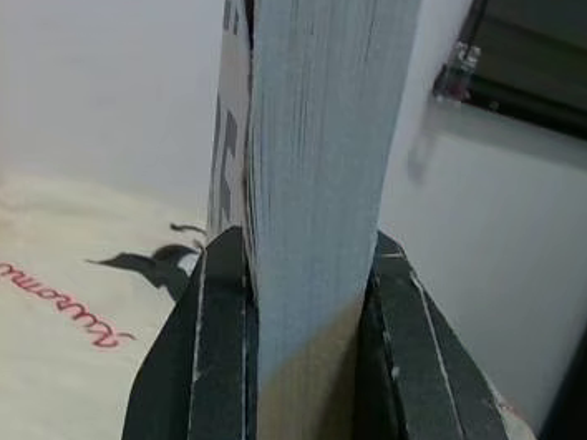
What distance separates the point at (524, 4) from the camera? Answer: Approx. 89.3 cm.
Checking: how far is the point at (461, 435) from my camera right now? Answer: Approx. 7.0 cm.
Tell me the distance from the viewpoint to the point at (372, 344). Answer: Approx. 8.1 cm.
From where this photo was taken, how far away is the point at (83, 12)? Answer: Approx. 77.7 cm.
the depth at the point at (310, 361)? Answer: Approx. 8.4 cm.
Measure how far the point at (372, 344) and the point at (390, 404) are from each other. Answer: Approx. 0.9 cm.
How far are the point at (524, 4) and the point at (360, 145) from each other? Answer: Approx. 91.5 cm.
